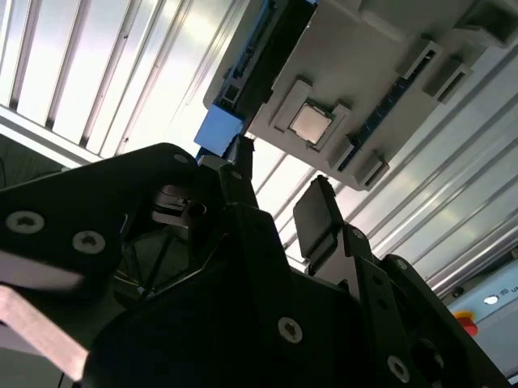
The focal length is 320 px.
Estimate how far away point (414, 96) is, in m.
0.313
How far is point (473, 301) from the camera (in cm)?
41.4
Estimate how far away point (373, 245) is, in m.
0.425
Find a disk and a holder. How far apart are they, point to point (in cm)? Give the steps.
Disk: pixel (221, 129), depth ≈ 18.3 cm
Holder: pixel (380, 48), depth ≈ 29.4 cm
Offset in the image plane ≈ 16.5 cm
Depth offset = 29.4 - 18.3 = 11.1 cm
Total distance = sqrt(offset in the image plane^2 + depth offset^2) = sqrt(16.5^2 + 11.1^2) = 19.9 cm
